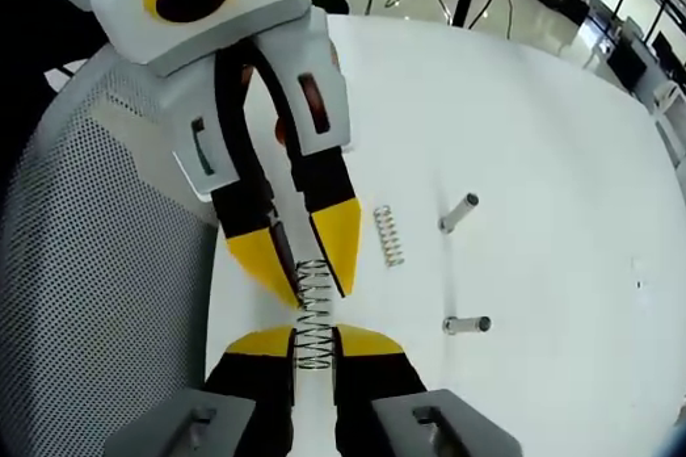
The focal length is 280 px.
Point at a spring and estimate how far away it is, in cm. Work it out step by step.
Position in the image: (386, 225)
Endpoints: (380, 206), (396, 266)
Span in the image = √((396 − 380)² + (266 − 206)²) = 62 px
Physical span ≈ 5.5 cm
Depth = focal length × physical span / span in the image = 280 × 5.5 / 62 = 24.8 cm
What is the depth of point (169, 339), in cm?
21.1
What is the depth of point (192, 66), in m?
0.103
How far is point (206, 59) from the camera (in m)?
0.103
